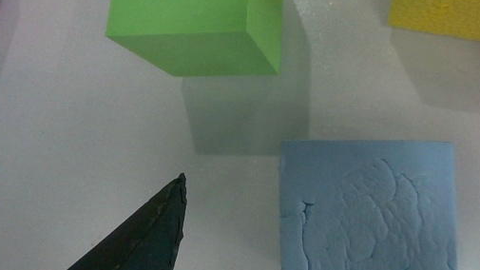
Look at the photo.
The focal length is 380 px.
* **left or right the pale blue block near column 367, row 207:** right
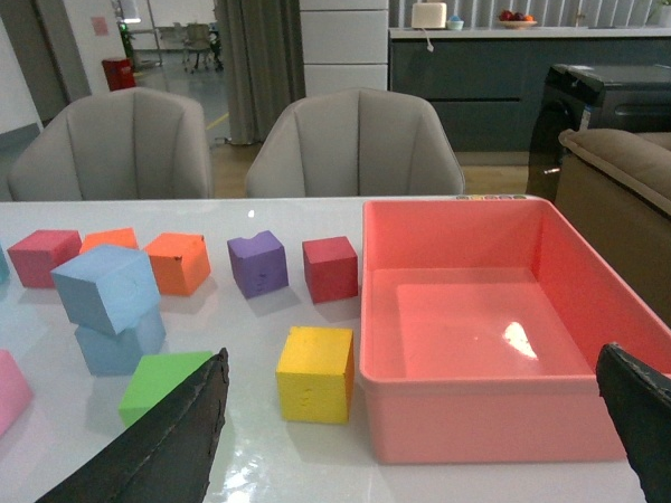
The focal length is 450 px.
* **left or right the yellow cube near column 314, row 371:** left
